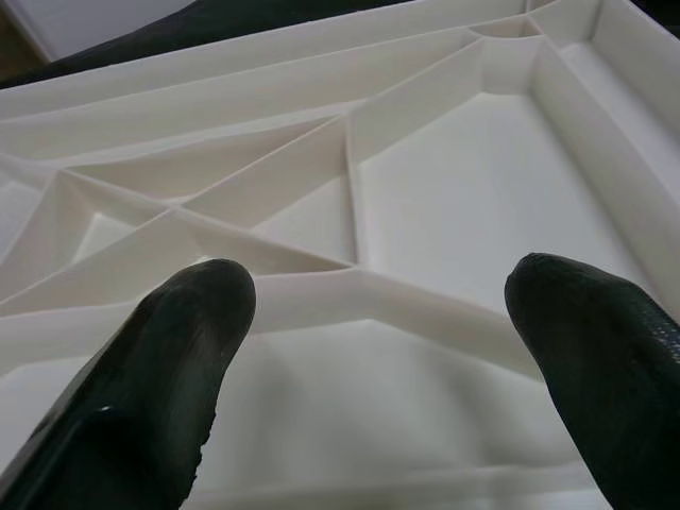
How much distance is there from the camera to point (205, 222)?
0.548 feet

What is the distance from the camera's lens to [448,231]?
0.554ft

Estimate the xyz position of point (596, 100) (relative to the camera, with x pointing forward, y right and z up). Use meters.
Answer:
(0.170, 0.102, 0.062)

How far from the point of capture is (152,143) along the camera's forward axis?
225 millimetres

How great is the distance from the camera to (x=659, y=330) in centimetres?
6.3

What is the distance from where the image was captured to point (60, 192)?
19.6 centimetres

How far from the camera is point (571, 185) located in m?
0.17

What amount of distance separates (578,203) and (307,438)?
13.2 centimetres

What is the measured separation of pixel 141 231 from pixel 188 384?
0.367 ft

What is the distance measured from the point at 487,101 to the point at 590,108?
0.05 m

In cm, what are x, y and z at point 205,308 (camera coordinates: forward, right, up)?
(7.8, -2.4, -1.0)

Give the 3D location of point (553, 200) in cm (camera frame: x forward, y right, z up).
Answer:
(17.0, 8.4, 2.2)

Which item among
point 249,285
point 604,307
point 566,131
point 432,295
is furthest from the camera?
point 566,131

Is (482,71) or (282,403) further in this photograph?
(482,71)

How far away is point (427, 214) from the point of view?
0.18 m

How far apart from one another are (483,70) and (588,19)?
0.206 feet

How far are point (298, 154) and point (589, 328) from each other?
14.3 centimetres

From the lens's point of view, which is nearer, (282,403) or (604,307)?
(604,307)

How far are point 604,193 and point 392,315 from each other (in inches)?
3.76

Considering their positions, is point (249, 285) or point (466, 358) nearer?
point (249, 285)

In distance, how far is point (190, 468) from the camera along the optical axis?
0.233 feet

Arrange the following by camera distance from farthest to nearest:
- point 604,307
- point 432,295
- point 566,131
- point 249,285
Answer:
point 566,131, point 432,295, point 249,285, point 604,307

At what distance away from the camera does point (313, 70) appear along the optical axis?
21.0 centimetres
